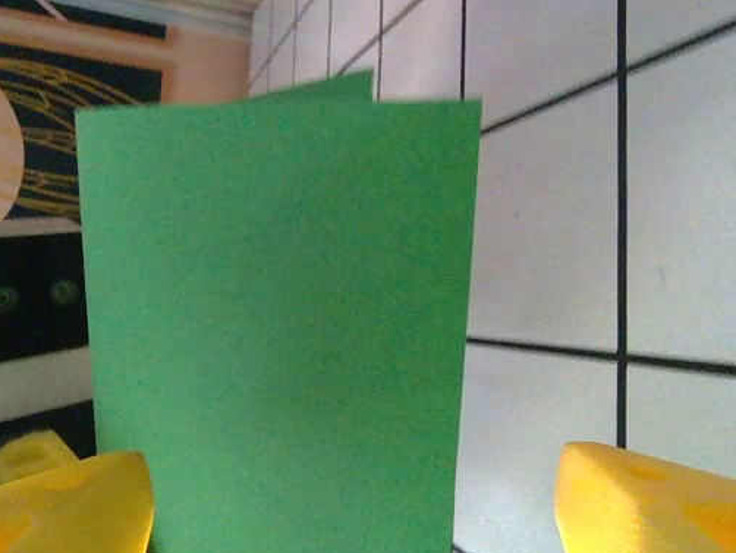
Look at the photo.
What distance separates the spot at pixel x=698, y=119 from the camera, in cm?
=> 18.1 cm
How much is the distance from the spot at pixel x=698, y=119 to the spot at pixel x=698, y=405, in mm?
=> 87 mm
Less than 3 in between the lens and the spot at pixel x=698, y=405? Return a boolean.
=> false
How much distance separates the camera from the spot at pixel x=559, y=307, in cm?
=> 23.0 cm
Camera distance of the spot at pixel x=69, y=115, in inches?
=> 28.9 in
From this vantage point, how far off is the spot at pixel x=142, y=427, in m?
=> 0.114 m
